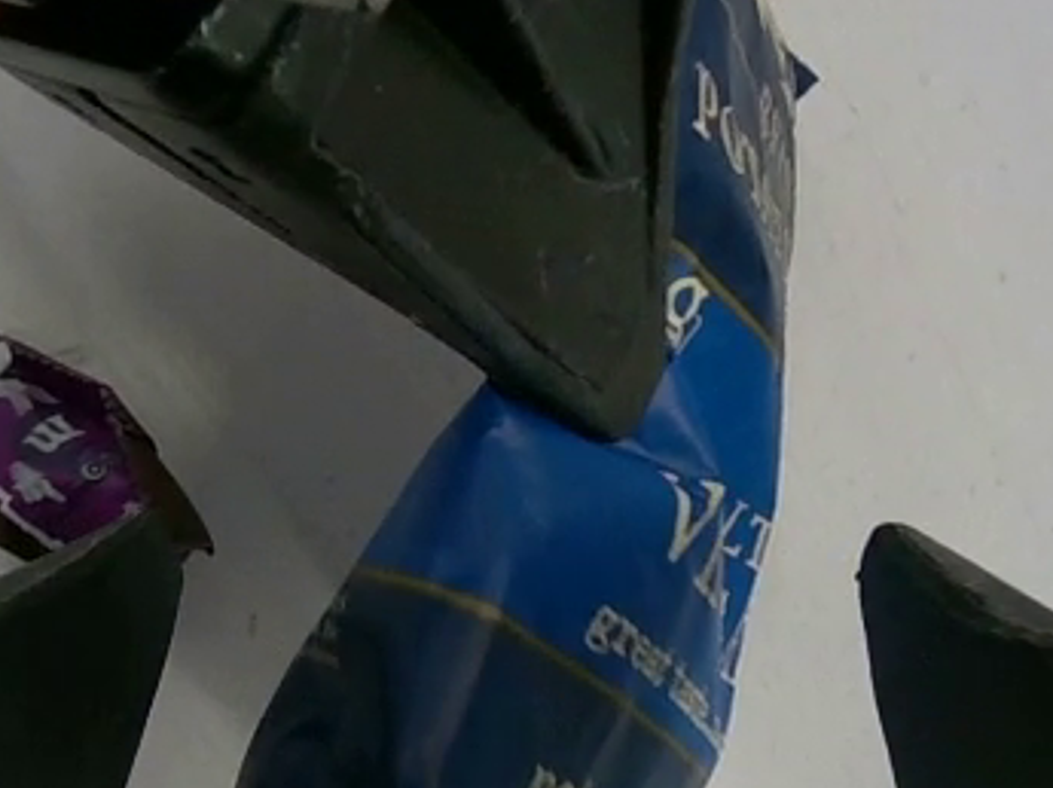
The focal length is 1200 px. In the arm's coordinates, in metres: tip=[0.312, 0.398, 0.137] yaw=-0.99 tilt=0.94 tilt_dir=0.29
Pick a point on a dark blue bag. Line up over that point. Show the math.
Dark blue bag: at (480, 758)
Spot straight below the gripper: (515, 551)
Gap right in the picture ≈ -0.010 m
Gap up in the picture ≈ -0.019 m
Picture right, in the arm's axes = (cos(yaw), sin(yaw)) = (cos(-0.99), sin(-0.99)) = (0.549, -0.836)
Picture up, in the arm's axes = (-sin(yaw), cos(yaw)) = (0.836, 0.549)
Move = gap right * picture right + gap up * picture up = -0.010 * (0.549, -0.836) + (-0.019) * (0.836, 0.549) = (-0.021, -0.002) m
New position = tip + move = (0.312, 0.398) + (-0.021, -0.002) = (0.291, 0.396) m
Distance to move = sqrt((-0.021)^2 + (-0.002)^2) = 0.021 m
Lined up before moving (within 0.02 m)? 0.021 >= 0.02, so no
